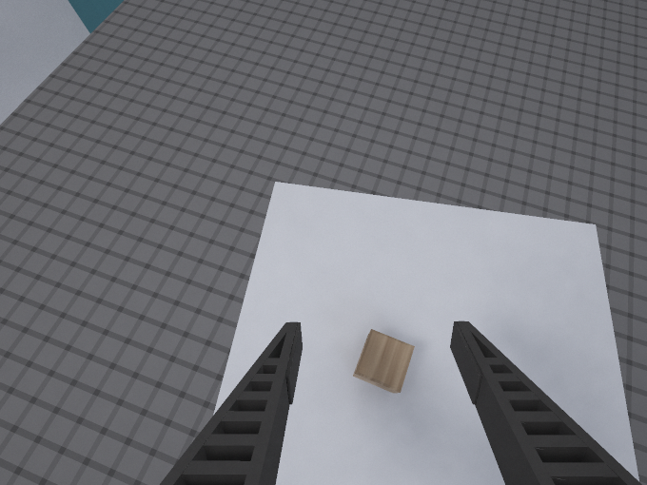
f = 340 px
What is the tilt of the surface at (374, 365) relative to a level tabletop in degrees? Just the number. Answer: 0
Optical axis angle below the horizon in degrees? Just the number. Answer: 65
